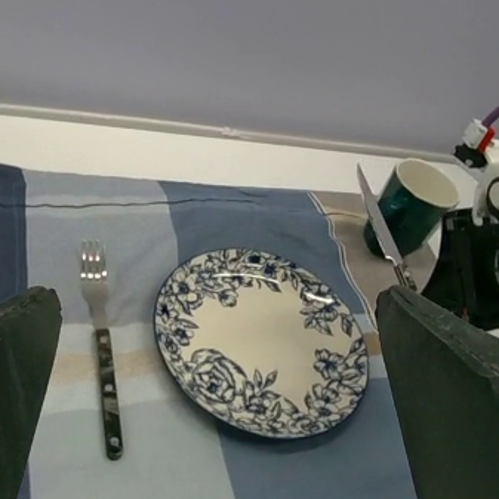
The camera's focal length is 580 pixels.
<question>How far is the fork near (94,274) to the cloth near (196,486)?
Options: 12.7 centimeters | 7.4 centimeters | 21.8 centimeters | 37.5 centimeters</question>
<answer>21.8 centimeters</answer>
<question>Estimate the camera's range to the blue-flowered plate.
Options: 28.4 centimeters | 56.1 centimeters</question>
<answer>56.1 centimeters</answer>
<question>would the blue-flowered plate be more than 10 centimeters across
Options: No | Yes</question>
<answer>Yes</answer>
<question>Which is at a greater distance from the camera, the fork or the cloth?
Options: the cloth | the fork</question>
<answer>the fork</answer>
